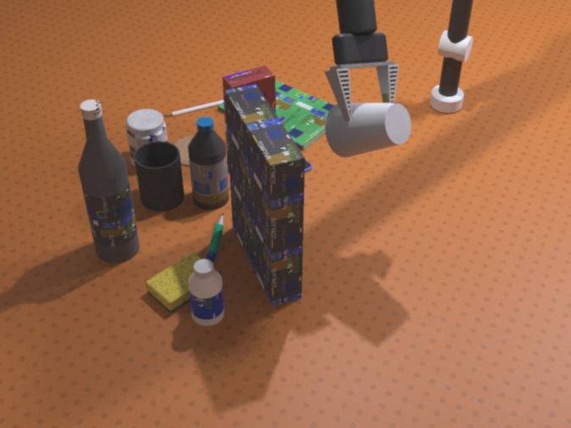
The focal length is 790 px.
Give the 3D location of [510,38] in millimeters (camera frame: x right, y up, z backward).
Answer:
(558, 436, -1955)

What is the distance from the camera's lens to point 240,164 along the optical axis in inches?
49.71

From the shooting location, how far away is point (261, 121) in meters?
1.177

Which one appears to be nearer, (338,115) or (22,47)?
(338,115)

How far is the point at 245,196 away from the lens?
1.277 m

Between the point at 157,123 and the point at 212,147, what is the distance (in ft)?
0.563

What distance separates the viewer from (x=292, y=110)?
1.692 m

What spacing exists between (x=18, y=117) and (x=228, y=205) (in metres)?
0.544

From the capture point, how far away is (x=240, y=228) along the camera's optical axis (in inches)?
53.98

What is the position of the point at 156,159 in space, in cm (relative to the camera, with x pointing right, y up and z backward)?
(-24.2, 10.3, -148.3)

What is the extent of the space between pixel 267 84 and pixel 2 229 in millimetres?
548

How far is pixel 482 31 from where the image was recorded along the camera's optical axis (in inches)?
77.97

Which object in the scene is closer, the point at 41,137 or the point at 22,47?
the point at 41,137

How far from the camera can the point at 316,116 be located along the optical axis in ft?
5.496

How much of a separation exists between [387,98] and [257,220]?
0.282 meters

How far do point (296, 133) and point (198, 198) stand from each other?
0.285 meters

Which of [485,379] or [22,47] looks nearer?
[485,379]

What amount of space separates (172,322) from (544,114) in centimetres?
94.9

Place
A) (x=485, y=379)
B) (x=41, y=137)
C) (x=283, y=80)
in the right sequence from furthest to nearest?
(x=283, y=80)
(x=41, y=137)
(x=485, y=379)

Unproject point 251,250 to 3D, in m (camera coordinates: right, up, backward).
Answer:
(-0.058, -0.063, -1.338)

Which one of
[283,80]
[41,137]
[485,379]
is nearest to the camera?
[485,379]

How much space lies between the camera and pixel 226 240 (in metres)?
1.408

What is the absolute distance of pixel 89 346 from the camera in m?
1.229
